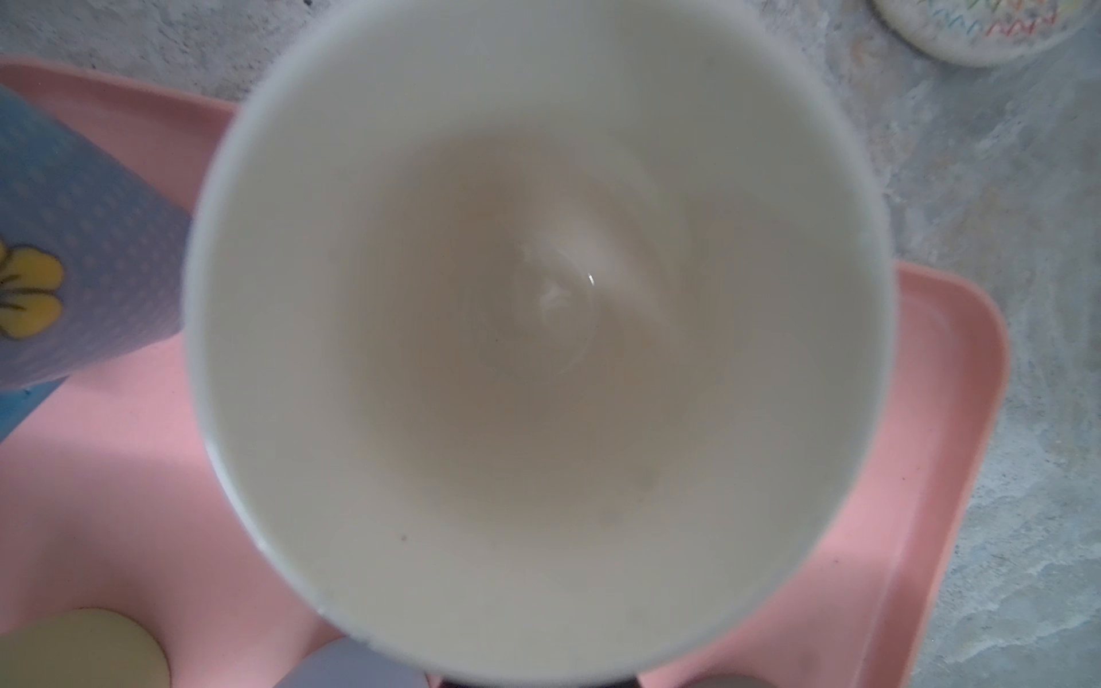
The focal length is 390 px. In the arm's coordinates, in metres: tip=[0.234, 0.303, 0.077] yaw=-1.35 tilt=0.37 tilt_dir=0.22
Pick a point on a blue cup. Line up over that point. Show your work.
Blue cup: pixel (93, 235)
Spot straight below the gripper: (526, 487)
Offset right in the image ~ -0.107 m
Offset up in the image ~ 0.082 m
Image right, in the arm's axes = (cos(yaw), sin(yaw)) = (cos(-1.35), sin(-1.35)) = (0.219, -0.976)
Image up, in the arm's axes = (-sin(yaw), cos(yaw)) = (0.976, 0.219)
Move = offset right * image right + offset up * image up = -0.107 * (0.219, -0.976) + 0.082 * (0.976, 0.219) = (0.057, 0.122) m
New position = tip + move = (0.234, 0.303) + (0.057, 0.122) = (0.291, 0.425) m
Length of the move = sqrt(0.057**2 + 0.122**2) = 0.135 m
Lined up already (within 0.02 m)? 0.135 >= 0.02, so no
